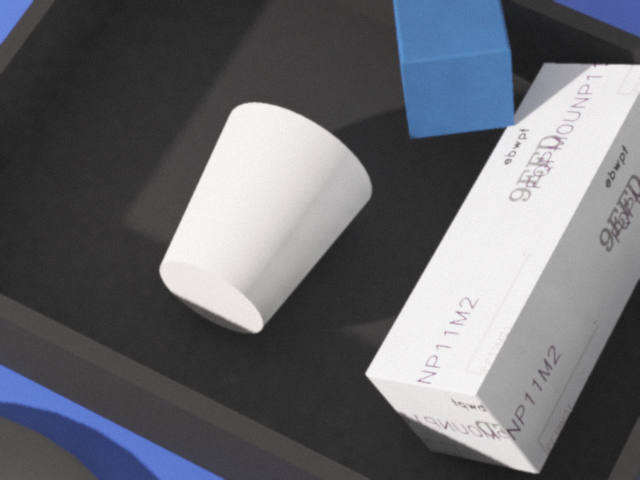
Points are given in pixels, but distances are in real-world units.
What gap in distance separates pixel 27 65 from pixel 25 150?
0.06 m

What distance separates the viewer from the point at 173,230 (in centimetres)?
100.2

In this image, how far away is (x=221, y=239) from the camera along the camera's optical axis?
91.2 centimetres

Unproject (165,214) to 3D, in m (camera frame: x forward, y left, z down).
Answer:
(1.006, 0.086, -0.014)

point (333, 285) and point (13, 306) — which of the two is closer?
point (13, 306)

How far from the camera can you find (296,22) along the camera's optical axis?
3.496ft

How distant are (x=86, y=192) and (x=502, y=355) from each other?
27.8 cm

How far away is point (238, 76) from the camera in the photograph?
104.8 cm

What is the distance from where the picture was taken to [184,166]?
1.02m

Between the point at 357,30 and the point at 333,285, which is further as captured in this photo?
the point at 357,30

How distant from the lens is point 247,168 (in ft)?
3.04

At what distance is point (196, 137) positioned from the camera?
103.0 centimetres

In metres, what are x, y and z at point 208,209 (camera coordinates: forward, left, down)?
(0.923, 0.057, -0.016)

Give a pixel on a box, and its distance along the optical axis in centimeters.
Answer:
[525,276], 88.2 centimeters

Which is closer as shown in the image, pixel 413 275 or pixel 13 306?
pixel 13 306

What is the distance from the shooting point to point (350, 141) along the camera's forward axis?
102.6cm

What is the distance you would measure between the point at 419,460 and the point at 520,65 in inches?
9.48

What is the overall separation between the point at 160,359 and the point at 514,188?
20.9 cm

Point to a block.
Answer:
(454, 65)
